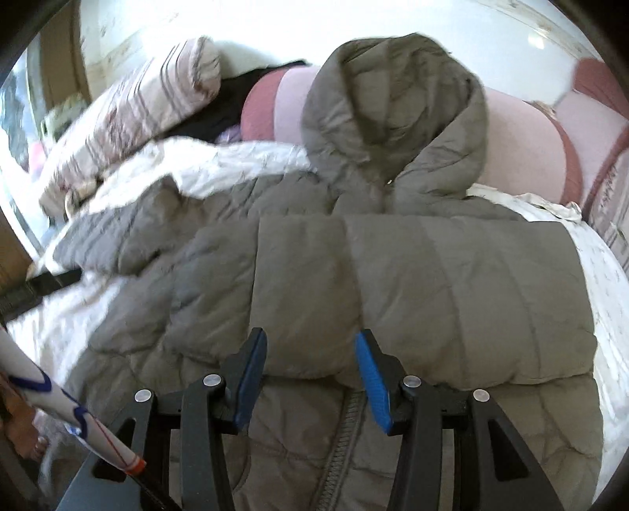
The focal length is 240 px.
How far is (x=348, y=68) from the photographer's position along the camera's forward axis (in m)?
0.243

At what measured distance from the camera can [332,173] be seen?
11.68 inches

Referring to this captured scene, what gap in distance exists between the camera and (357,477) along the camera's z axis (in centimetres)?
9.6

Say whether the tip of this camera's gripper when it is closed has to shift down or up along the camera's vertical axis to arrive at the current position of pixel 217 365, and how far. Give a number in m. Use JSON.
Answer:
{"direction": "down", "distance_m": 0.025}

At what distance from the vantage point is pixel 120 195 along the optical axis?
40.4 cm

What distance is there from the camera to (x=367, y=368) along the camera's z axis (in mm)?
93

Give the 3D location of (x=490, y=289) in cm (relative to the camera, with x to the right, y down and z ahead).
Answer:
(13.0, 1.3, 13.9)

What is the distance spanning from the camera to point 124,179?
1.408ft

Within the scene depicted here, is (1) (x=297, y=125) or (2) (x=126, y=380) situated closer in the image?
(2) (x=126, y=380)

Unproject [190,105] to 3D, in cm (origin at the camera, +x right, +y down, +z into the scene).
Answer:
(-27.7, -38.1, 40.6)

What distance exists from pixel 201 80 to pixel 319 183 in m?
0.393

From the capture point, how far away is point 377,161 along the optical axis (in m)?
0.318

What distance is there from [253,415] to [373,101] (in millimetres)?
377

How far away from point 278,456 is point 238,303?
98mm

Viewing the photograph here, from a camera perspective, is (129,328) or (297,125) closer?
(129,328)

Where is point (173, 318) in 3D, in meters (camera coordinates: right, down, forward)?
(-0.100, 0.034, 0.154)

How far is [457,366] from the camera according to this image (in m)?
0.121

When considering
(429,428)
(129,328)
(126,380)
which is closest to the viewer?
(429,428)

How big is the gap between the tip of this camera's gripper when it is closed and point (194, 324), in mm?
81

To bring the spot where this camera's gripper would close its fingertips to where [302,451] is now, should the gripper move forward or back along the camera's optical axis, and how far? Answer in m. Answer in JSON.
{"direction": "back", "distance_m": 0.020}

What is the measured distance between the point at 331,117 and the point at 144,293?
310 mm

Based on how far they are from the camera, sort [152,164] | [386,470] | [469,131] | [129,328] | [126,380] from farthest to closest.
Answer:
[152,164]
[469,131]
[129,328]
[126,380]
[386,470]

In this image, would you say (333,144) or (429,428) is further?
(333,144)

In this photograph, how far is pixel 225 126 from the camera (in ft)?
1.570

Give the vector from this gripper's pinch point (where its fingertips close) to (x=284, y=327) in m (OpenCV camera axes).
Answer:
(-0.017, -0.004, 0.008)

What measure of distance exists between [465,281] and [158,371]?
0.752ft

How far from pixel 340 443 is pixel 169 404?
0.320 feet
